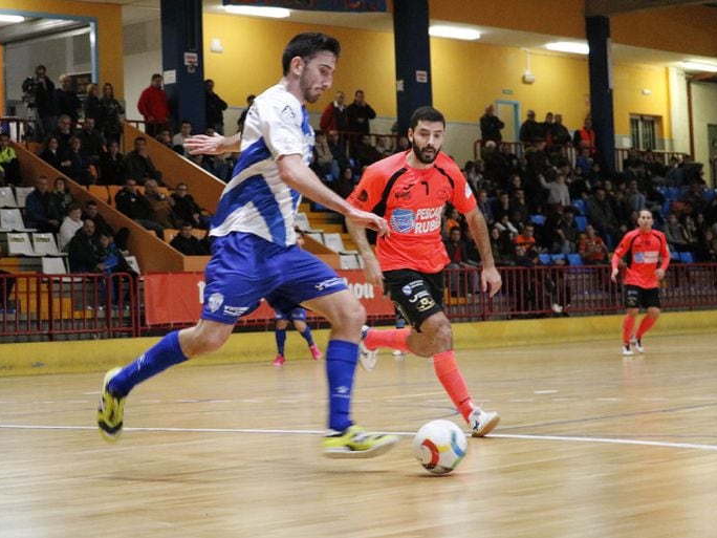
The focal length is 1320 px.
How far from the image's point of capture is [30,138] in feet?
83.2

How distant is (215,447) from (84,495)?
195 centimetres

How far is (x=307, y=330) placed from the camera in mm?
19340

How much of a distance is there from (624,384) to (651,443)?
18.0ft

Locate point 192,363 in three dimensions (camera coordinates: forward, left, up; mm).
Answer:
(20017, 2528, -1436)

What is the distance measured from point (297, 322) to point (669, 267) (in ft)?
37.4

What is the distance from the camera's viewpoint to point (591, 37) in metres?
35.9

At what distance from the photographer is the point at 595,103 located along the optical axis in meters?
36.0

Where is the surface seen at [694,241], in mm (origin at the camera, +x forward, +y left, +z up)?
(32672, -8326, 675)

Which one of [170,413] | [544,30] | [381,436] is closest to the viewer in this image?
[381,436]

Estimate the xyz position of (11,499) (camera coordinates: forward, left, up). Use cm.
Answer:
(567, 150, -99)

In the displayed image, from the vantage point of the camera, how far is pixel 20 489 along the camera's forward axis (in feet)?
19.7

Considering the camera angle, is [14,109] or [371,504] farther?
[14,109]

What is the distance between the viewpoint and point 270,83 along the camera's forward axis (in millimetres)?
33644

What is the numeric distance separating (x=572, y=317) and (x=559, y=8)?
12.7 m

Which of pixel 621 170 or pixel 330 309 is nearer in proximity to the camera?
pixel 330 309

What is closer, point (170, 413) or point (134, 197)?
point (170, 413)

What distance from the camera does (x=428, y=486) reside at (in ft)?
19.4

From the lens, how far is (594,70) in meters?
36.0

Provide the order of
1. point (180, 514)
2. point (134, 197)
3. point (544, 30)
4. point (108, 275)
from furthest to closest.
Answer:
point (544, 30)
point (134, 197)
point (108, 275)
point (180, 514)

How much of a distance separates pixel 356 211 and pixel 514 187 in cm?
2350

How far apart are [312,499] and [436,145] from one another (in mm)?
3623

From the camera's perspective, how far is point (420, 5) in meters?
30.6
